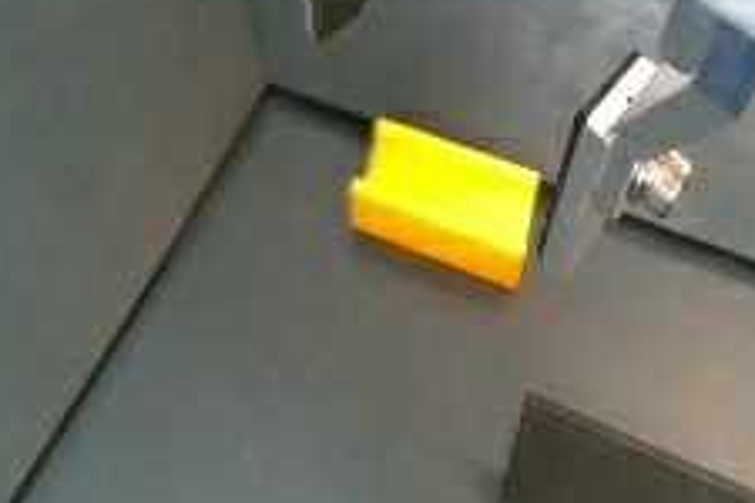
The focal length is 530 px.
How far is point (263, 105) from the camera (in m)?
0.362
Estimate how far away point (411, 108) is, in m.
0.339
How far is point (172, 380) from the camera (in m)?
0.269
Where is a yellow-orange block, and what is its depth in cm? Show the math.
Pixel: (454, 206)
Opposite edges: (365, 173), (530, 232)
Size in pixels = √((530 − 365)² + (232 − 173)²) = 175 px
Physical size ≈ 10.0 cm
Distance from the camera = focal length × physical size / size in pixels = 530 × 10.0 / 175 = 30.3 cm
